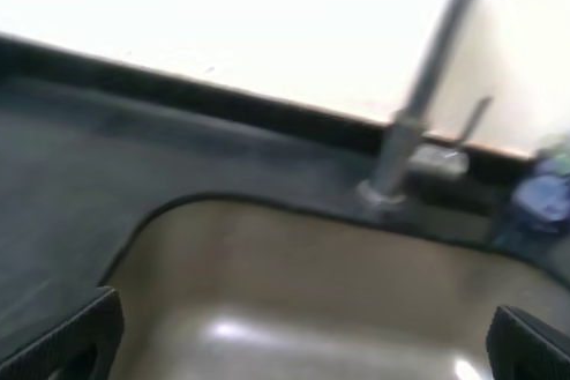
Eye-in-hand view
What's the horizontal offset of the faucet @ (428, 77) from the tool tip in this view? In millimeters, please. Roughly is fine. Use signs: + is right. +110
How much further along its pointing direction must the tool tip go to reach the level of the faucet @ (428, 77)? In millimeters, please. Roughly is fine. 290
